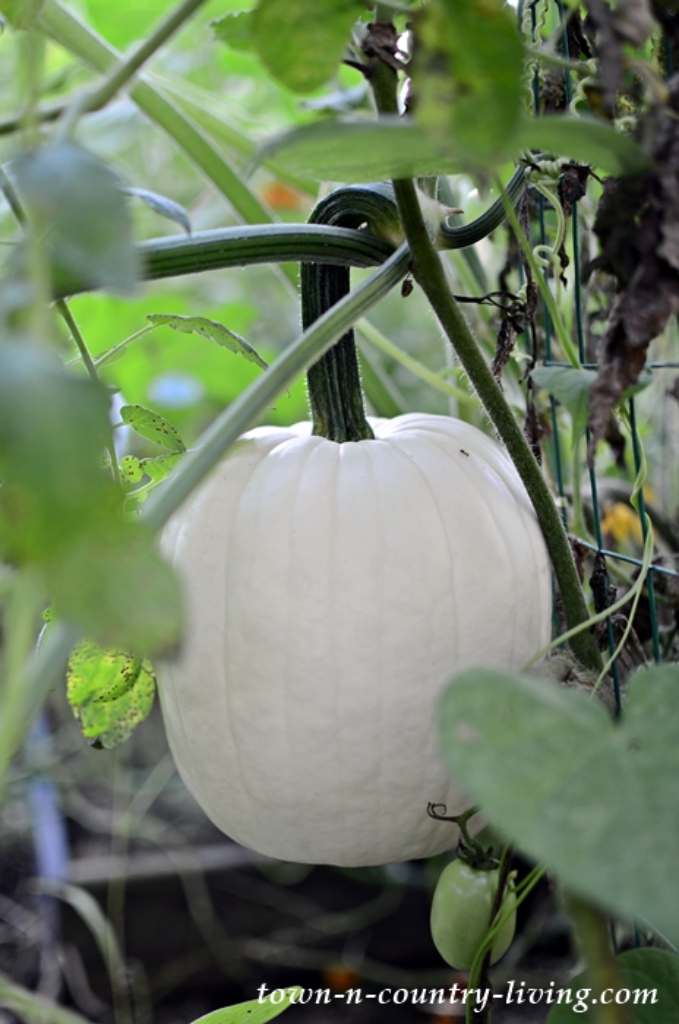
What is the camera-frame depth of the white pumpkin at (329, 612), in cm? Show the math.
Edge pixels: (372, 419), (369, 865)
Physical span parallel to the image plane ≈ 24.3 cm
Span in pixels = √((372 - 369)² + (865 - 419)²) = 446 px
Focal length ≈ 910 px
Depth = focal length · physical span / span in pixels = 910 · 24.3 / 446 = 49.6 cm
